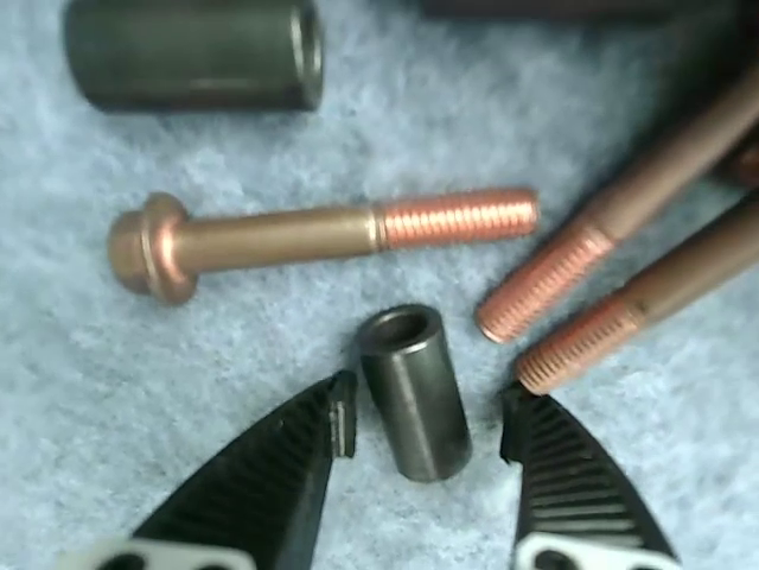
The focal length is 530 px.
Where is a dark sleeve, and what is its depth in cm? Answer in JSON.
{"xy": [415, 392], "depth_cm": 10.4}
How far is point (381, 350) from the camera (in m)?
0.103
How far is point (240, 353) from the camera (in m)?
0.119
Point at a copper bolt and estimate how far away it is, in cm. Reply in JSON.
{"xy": [319, 232], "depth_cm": 9.5}
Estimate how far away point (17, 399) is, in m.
0.129
